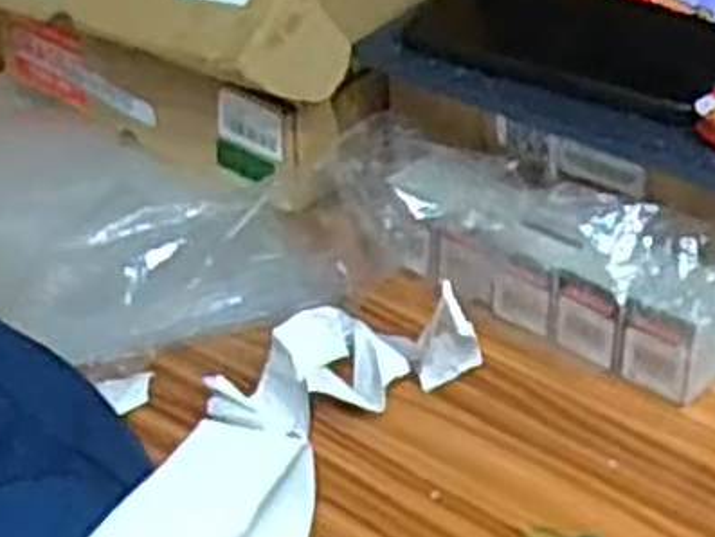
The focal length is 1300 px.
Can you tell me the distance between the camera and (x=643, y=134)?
65.0 centimetres

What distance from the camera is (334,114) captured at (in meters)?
0.768

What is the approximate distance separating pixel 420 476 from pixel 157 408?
0.462 feet

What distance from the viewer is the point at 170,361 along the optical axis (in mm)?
677

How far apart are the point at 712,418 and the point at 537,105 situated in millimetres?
184

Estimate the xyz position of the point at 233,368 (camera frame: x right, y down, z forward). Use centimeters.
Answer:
(-6.5, 5.3, 68.5)

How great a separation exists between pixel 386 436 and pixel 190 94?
0.959 feet

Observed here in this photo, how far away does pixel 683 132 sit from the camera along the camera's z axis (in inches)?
25.29

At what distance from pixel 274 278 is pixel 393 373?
0.366 feet

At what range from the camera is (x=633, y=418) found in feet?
2.097

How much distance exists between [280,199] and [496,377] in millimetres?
177

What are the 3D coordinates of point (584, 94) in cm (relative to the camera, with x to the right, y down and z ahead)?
(11.8, -9.0, 67.5)

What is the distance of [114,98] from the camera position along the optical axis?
846 mm

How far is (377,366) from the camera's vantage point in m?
0.642

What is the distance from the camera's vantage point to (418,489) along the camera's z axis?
1.971 ft

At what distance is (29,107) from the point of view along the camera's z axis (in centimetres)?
87.8

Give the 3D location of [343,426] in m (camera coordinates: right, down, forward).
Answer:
(-0.007, 0.076, 0.628)

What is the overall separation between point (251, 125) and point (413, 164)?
0.116 meters
